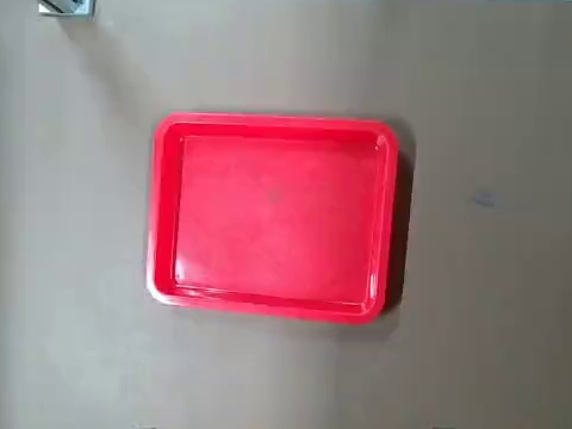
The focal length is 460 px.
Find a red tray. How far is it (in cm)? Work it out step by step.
Pixel: (271, 221)
Endpoints: (150, 207), (389, 224)
Apparent size = sqrt((389 - 150)**2 + (224 - 207)**2) = 240 px
Actual size ~ 32.9 cm
Depth = focal length * actual size / apparent size = 460 * 32.9 / 240 = 63.1 cm
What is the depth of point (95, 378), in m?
0.694
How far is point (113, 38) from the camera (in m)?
0.669
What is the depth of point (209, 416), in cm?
67.1
